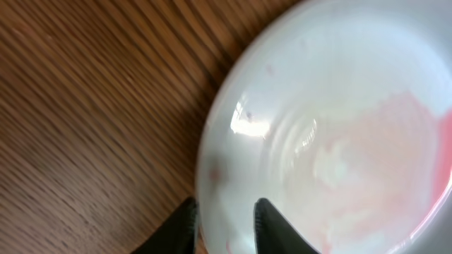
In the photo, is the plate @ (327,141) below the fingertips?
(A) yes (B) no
B

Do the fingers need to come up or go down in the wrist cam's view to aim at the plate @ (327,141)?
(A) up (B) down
A

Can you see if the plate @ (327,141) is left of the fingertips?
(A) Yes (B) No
B

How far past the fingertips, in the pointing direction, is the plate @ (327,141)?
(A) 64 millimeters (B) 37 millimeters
B

